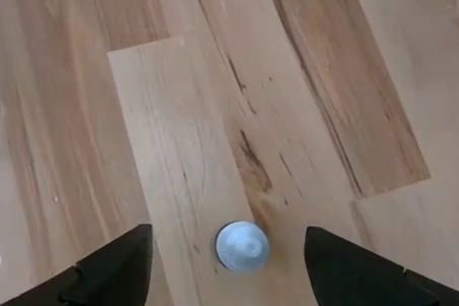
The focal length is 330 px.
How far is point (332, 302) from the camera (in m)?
0.089
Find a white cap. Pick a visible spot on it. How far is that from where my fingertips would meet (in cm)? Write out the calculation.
Where the fingertips would meet: pixel (236, 243), depth: about 11.0 cm
White cap: pixel (241, 245), depth: about 10.4 cm
Forward = object depth - fingertip depth = 10.4 - 11.0 = -0.6 cm
Right of the fingertips: about 0.1 cm
Down from the fingertips: about 0.0 cm
Straight-line distance = sqrt(forward^2 + right^2 + down^2) = sqrt((-0.6)^2 + 0.1^2 + 0.0^2) = 0.6 cm
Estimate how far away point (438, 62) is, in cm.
16.5
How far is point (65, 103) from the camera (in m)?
0.153
